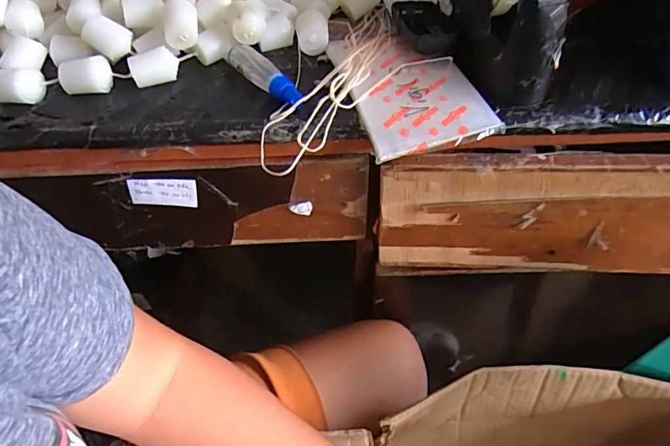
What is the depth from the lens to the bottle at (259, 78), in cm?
47.7
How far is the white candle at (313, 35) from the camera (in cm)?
52.9
